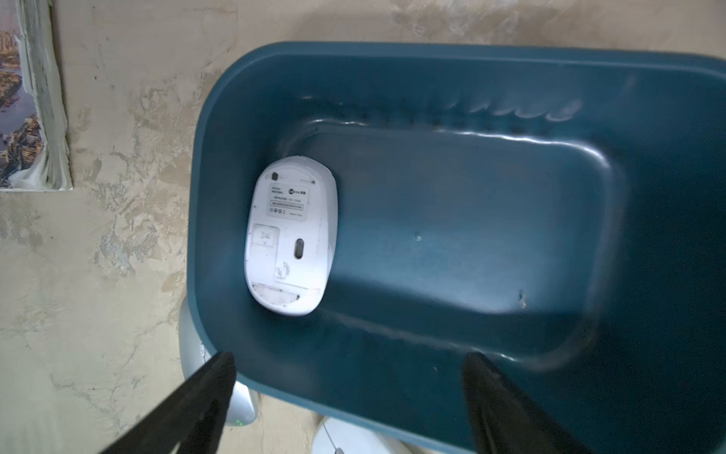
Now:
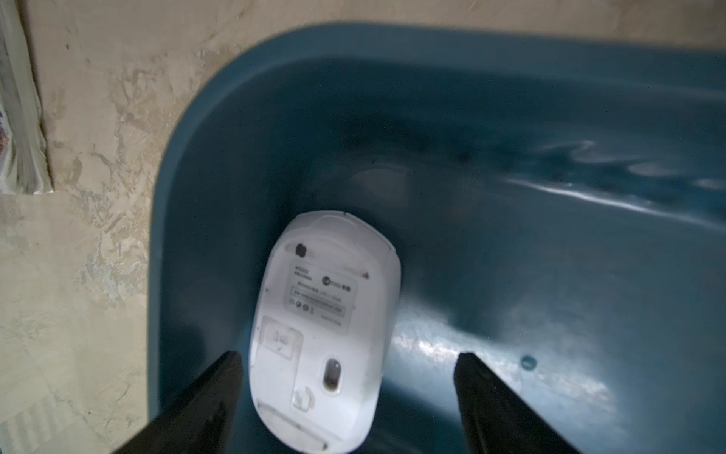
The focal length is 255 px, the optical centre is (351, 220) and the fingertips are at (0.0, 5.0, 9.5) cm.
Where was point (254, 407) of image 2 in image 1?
[250, 290]
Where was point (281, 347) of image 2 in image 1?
[266, 241]
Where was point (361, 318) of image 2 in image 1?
[313, 208]
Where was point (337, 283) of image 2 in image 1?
[297, 191]
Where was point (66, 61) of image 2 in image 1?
[93, 88]
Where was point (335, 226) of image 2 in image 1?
[294, 160]
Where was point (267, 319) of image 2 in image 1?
[256, 225]
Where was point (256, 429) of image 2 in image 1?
[252, 308]
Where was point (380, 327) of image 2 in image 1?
[325, 211]
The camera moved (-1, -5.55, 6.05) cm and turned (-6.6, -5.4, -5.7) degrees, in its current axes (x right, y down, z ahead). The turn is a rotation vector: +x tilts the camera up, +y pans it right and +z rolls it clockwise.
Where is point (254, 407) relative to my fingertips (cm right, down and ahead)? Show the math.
In image 1: (250, 290)
Lens distortion: small
With the camera's turn undone = (250, 290) rotated by (6.6, 5.4, 5.7) degrees = (274, 249)
Shift in y = 249 - 407 = -158 px
Pixels from centre = 249 - 220 = 29 px
Depth = (focal length · move down - pixels from centre · move ahead) / shift = (255 · (-5.55) - 29 · 6.05) / (-158) = (-1415.25 - 175.45) / (-158) = -1590.7 / (-158) = 10.1 cm
Right of the camera ≈ -3.8 cm
Down from the camera ≈ 6.9 cm
From the fingertips = (right, down, depth) - fingertips = (-3.8, 6.9, 10.1) - (0.0, 5.0, 9.5) = (-3.8, 1.9, 0.6) cm
Between the fingers? no
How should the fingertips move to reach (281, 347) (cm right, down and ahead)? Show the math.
In image 1: (266, 241)
Lens distortion: small
With the camera's turn undone = (266, 241) rotated by (6.6, 5.4, 5.7) degrees = (292, 204)
Shift in y = 204 - 347 = -143 px
Pixels from centre = 204 - 220 = -16 px
Depth = (focal length · move down - pixels from centre · move ahead) / shift = (255 · (-5.55) - (-16) · 6.05) / (-143) = (-1415.25 - (-96.8)) / (-143) = -1318.45 / (-143) = 9.2 cm
Right of the camera ≈ -2.5 cm
Down from the camera ≈ 4.3 cm
From the fingertips = (right, down, depth) - fingertips = (-2.5, 4.3, 9.2) - (0.0, 5.0, 9.5) = (-2.5, -0.7, -0.3) cm
Between the fingers? maybe
